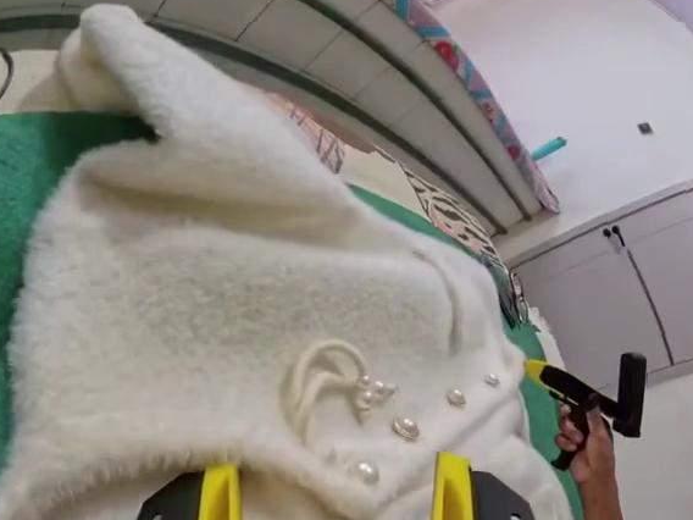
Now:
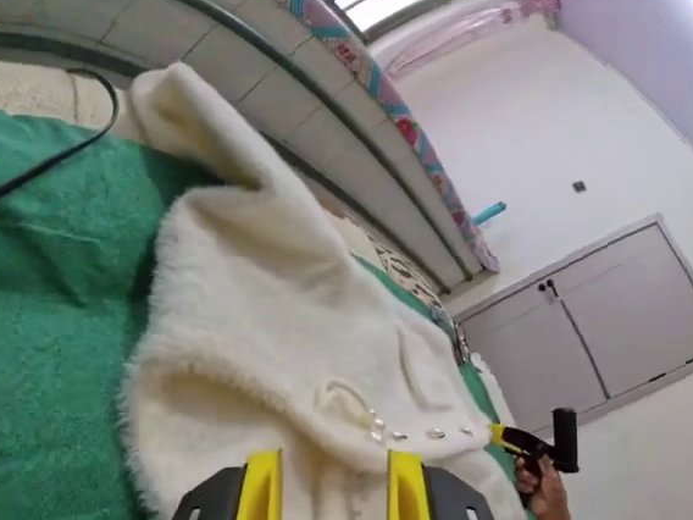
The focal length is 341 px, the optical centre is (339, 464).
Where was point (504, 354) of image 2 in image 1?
[565, 306]
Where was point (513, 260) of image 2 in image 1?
[575, 201]
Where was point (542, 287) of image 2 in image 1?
[607, 233]
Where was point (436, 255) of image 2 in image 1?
[489, 192]
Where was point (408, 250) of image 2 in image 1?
[457, 186]
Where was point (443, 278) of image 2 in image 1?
[498, 218]
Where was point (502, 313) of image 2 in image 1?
[564, 257]
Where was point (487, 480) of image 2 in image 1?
[534, 493]
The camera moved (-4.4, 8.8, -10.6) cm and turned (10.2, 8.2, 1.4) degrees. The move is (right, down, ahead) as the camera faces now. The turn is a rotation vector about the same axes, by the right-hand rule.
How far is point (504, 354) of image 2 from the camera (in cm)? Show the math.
Same point in image 1: (565, 306)
Lens distortion: too large to triangulate
Estimated depth ~ 252.2 cm
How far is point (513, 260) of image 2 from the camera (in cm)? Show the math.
Same point in image 1: (575, 201)
Lens distortion: too large to triangulate
Estimated depth ~ 230.9 cm
